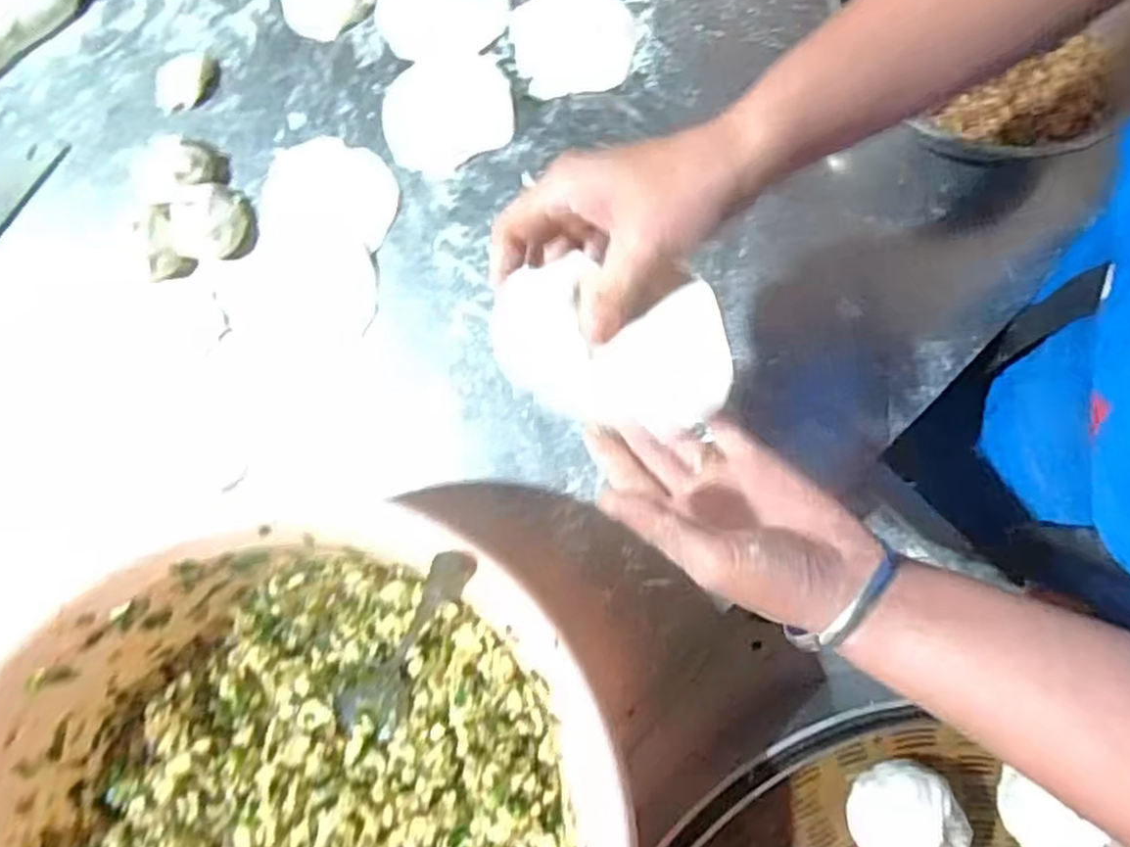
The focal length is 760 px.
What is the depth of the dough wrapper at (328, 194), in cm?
56.9
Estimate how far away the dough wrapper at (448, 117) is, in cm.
59.0
